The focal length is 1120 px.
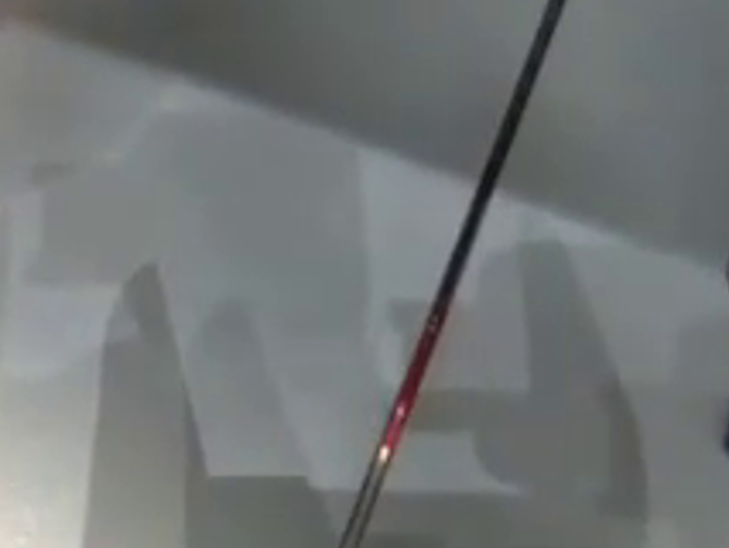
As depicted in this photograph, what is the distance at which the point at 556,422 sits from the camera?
0.212 metres

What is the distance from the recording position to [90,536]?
8.07 inches

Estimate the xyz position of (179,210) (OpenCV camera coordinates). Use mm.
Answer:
(-38, -13, 226)

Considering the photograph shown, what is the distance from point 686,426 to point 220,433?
85mm

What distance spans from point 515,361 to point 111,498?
80 millimetres

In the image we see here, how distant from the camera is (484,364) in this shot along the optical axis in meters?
0.216

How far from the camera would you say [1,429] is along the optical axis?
0.210 metres

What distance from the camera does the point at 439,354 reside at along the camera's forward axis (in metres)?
0.217

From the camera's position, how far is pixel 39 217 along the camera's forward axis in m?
0.224

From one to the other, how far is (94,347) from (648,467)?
106mm

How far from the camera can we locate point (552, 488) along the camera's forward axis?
8.18 inches

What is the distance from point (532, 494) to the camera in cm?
20.7

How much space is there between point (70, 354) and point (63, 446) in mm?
18

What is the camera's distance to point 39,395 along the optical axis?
212mm

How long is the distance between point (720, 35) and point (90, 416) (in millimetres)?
152

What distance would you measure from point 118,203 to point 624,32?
0.369ft

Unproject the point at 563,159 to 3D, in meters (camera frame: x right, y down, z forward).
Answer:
(0.039, -0.023, 0.233)

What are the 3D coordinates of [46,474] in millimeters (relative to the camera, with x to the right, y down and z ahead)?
(-61, 38, 208)
